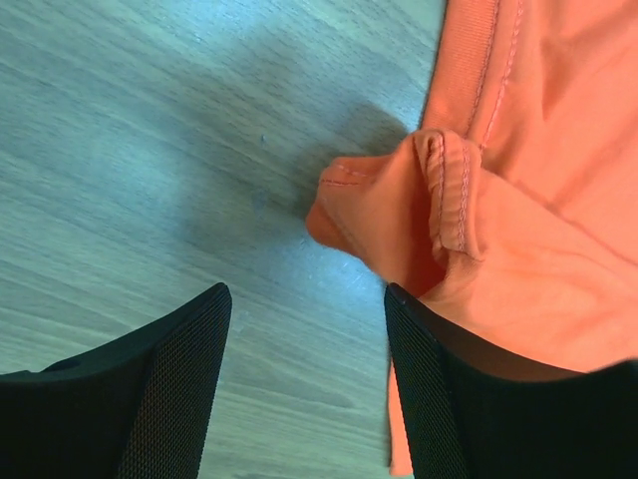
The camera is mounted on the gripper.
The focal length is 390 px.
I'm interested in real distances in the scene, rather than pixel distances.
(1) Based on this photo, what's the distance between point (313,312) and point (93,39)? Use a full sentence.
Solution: The Euclidean distance from point (313,312) to point (93,39) measures 14.0 centimetres.
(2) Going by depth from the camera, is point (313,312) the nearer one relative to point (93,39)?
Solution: no
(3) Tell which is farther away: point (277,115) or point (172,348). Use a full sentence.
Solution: Of point (277,115) and point (172,348), the one farther from the camera is point (277,115).
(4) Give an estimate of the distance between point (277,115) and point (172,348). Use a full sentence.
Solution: The distance from point (277,115) to point (172,348) is 9.7 centimetres.
